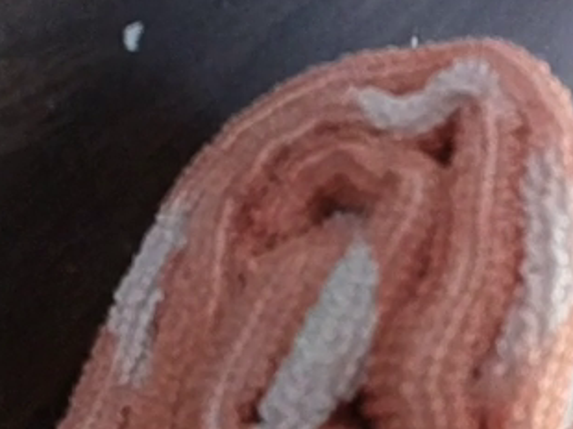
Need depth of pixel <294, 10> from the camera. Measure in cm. 8.9cm
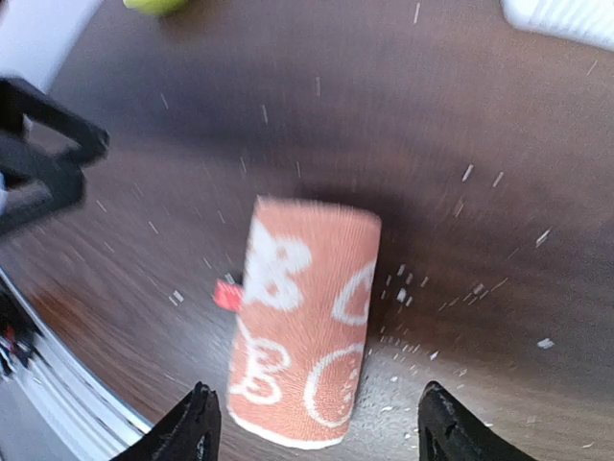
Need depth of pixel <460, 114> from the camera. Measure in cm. 20.4cm
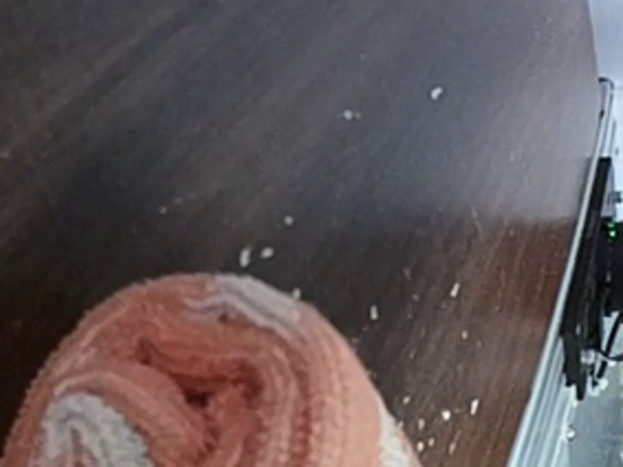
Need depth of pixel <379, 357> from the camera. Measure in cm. 19.0cm
